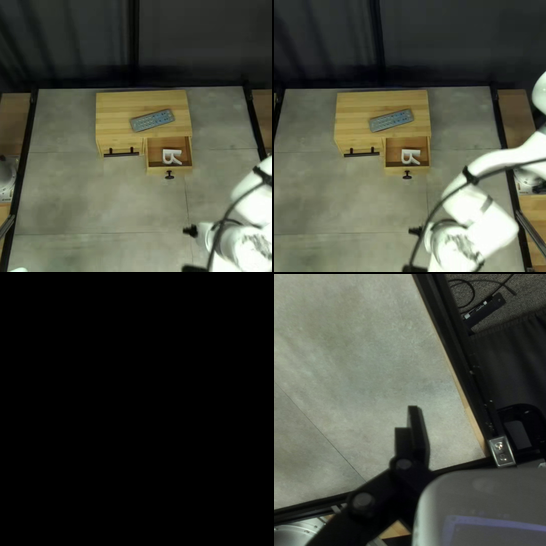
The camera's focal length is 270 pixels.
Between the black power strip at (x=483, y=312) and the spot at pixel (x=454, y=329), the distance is 85 centimeters.
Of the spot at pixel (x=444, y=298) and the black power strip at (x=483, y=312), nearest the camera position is the spot at pixel (x=444, y=298).
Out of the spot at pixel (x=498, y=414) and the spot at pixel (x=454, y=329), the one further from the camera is the spot at pixel (x=498, y=414).
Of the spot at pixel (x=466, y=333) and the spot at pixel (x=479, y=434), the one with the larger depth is the spot at pixel (x=479, y=434).
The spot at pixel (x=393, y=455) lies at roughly 33 centimeters from the camera.
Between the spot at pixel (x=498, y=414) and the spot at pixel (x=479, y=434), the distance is 3 centimeters.
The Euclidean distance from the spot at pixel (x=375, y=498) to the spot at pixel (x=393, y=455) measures 23 centimeters.
